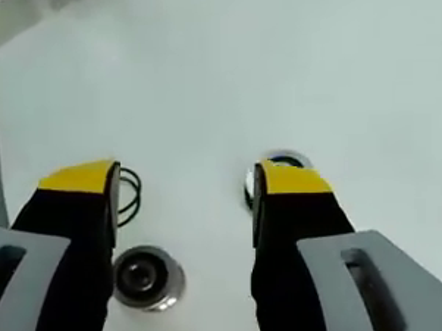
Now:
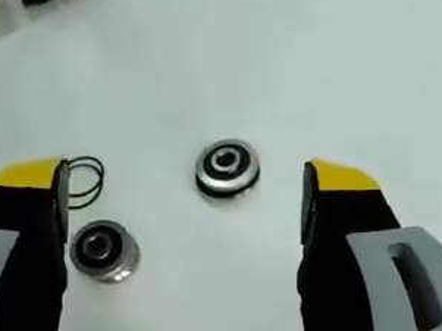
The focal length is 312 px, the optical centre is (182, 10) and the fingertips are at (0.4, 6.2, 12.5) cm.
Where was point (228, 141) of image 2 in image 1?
[277, 153]
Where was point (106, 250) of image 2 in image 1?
[149, 281]
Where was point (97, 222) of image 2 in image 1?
[139, 248]
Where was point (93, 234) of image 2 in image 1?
[134, 262]
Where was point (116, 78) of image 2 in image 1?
[146, 75]
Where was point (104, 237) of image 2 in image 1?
[147, 266]
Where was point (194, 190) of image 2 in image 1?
[243, 206]
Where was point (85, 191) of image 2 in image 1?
[124, 208]
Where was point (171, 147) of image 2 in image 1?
[212, 156]
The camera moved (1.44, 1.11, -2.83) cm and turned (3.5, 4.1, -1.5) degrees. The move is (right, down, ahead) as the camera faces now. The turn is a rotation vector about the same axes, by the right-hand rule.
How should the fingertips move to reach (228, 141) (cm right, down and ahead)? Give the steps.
In image 1: (277, 153)
Lens distortion: too large to triangulate
Depth by eye ≈ 19.9 cm
Right of the camera ≈ 3.1 cm
Down from the camera ≈ 9.0 cm
Offset = (right, down, depth) - fingertips = (3.1, 9.0, 19.9) - (0.4, 6.2, 12.5) = (2.7, 2.8, 7.4) cm
Is that point where the fingertips would close? no
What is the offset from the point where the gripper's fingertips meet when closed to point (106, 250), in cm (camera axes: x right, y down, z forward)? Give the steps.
In image 1: (149, 281)
Lens distortion: too large to triangulate
Depth by eye ≈ 13.7 cm
Right of the camera ≈ -4.4 cm
Down from the camera ≈ 13.9 cm
Offset = (right, down, depth) - fingertips = (-4.4, 13.9, 13.7) - (0.4, 6.2, 12.5) = (-4.8, 7.7, 1.2) cm
Is that point where the fingertips would close? no
